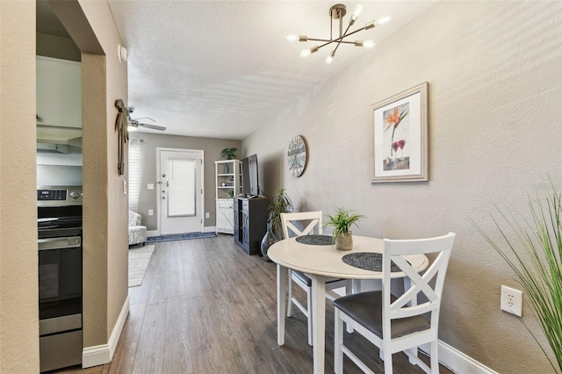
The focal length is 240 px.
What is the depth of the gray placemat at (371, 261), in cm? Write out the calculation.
Endpoints: (341, 259), (396, 264)
Real span ≈ 32.3 cm
Span in the image = √((396 - 341)² + (264 - 259)²) = 55 px
Depth = focal length × real span / span in the image = 240 × 32.3 / 55 = 140.9 cm
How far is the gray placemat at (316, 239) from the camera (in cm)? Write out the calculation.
Endpoints: (295, 240), (333, 240)
Real span ≈ 31.4 cm
Span in the image = 333 - 295 = 38 px
Depth = focal length × real span / span in the image = 240 × 31.4 / 38 = 198.3 cm
